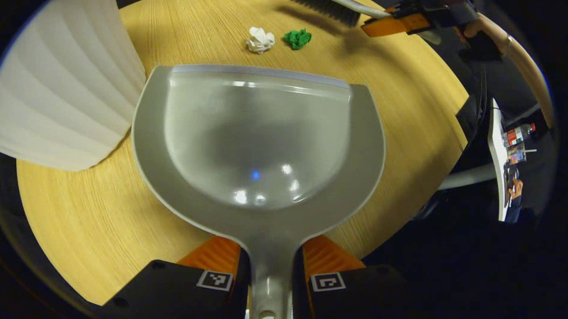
Query: Estimate the distance from the camera to the white paper ball located at <260, 39>. [cm] A rough figure will do. Answer in JSON.
Result: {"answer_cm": 19}
Query: Find the difference in distance from the camera, the green paper ball located at <297, 38> versus pixel <214, 114>. [cm] A rough figure will do. Answer in JSON.
Result: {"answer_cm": 6}
Query: Give me the range from the camera to pixel <116, 117>. [cm] A rough figure will do. Answer in JSON.
Result: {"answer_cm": 12}
Query: Need depth of pixel <129, 70> from the camera. [cm] A rough figure will do. Answer in JSON.
Result: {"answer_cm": 12}
Query: How far back from the lens is the dustpan located at <257, 138>, in cm? A rough figure will do. Answer in JSON.
Result: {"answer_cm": 16}
Query: Camera distance of pixel <246, 124>, in cm? A rough figure will do. Answer in JSON.
Result: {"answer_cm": 15}
